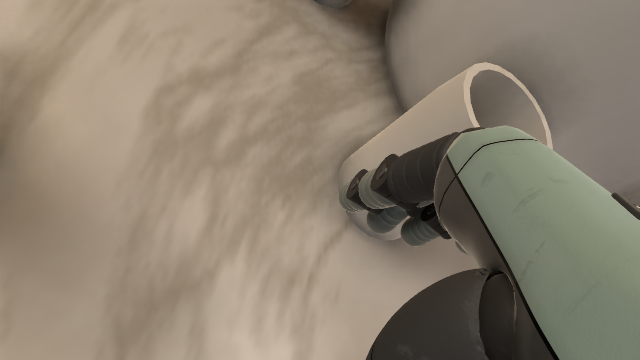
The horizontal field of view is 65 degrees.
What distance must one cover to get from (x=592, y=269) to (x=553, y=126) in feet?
1.028

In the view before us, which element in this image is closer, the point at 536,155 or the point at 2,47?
the point at 536,155

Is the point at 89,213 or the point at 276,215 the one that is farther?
the point at 276,215

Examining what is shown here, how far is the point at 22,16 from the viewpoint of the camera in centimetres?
30.1

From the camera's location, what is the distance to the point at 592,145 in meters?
0.359

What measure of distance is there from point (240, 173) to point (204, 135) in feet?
0.114

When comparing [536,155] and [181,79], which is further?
[181,79]

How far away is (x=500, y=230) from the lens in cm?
10.1

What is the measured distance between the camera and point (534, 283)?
86mm

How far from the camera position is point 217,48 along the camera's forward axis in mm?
370

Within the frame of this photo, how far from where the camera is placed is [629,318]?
7.0 cm

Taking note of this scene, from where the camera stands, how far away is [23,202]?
0.263 meters

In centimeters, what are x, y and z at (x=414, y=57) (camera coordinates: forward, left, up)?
(42.3, -8.0, 10.3)

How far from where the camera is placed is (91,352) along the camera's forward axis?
0.253 m

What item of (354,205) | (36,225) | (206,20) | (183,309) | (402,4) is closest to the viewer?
(354,205)

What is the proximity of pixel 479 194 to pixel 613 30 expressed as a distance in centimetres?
25.9

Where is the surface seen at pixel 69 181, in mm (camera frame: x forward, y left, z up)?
(279, 139, -1)

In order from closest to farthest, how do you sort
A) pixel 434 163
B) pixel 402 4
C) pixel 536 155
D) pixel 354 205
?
1. pixel 536 155
2. pixel 434 163
3. pixel 354 205
4. pixel 402 4

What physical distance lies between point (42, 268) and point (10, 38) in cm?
13.8

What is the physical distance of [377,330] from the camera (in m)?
0.349

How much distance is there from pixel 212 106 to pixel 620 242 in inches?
11.78

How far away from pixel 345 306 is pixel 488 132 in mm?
235

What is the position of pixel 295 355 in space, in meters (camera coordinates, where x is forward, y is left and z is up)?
(0.310, 0.015, -0.108)
